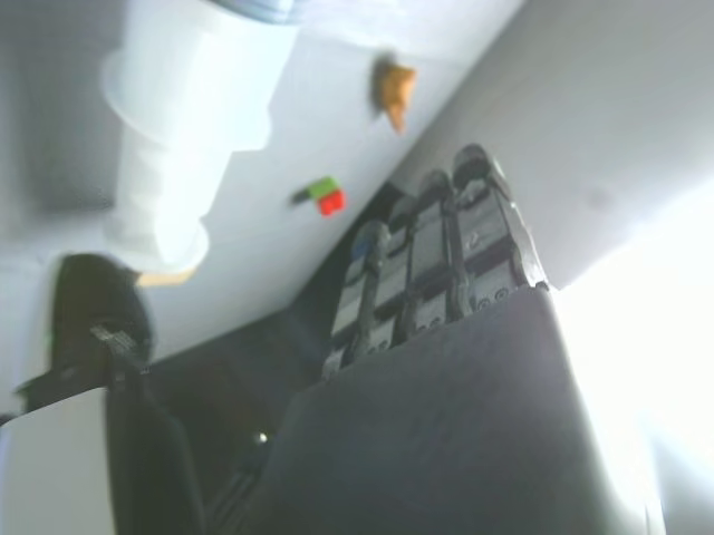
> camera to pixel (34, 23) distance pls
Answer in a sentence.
The depth is 15.4 cm.
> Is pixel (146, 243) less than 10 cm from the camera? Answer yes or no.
no
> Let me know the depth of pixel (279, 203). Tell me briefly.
39.8 cm from the camera.
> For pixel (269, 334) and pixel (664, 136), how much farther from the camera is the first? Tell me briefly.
About 33.7 cm.
